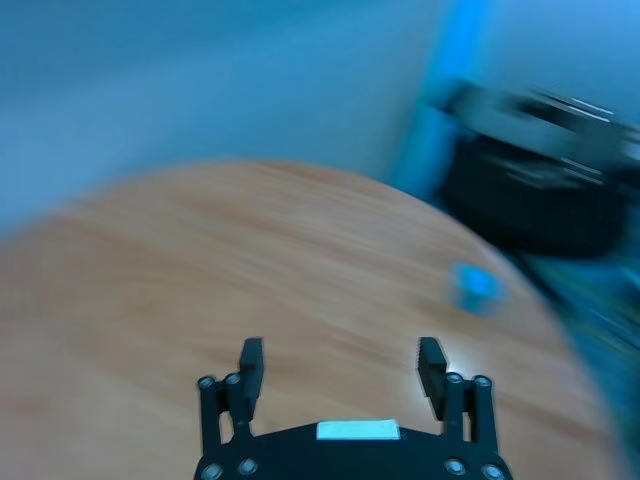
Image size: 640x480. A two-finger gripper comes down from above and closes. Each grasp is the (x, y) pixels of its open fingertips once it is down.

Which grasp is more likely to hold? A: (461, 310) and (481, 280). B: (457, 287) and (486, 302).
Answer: A

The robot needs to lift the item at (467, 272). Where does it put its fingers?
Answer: [[445, 279], [499, 311]]

